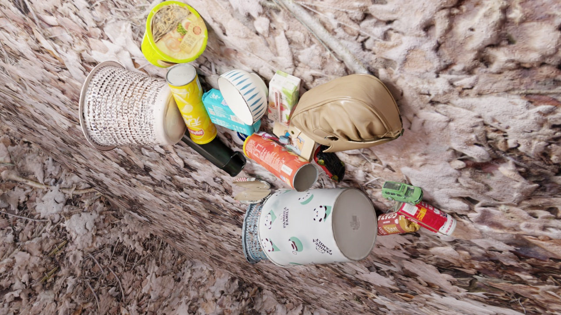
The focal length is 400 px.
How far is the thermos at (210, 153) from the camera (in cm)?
114.8
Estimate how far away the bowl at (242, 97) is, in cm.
81.4
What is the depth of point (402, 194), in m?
0.886
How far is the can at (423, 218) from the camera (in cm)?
93.4
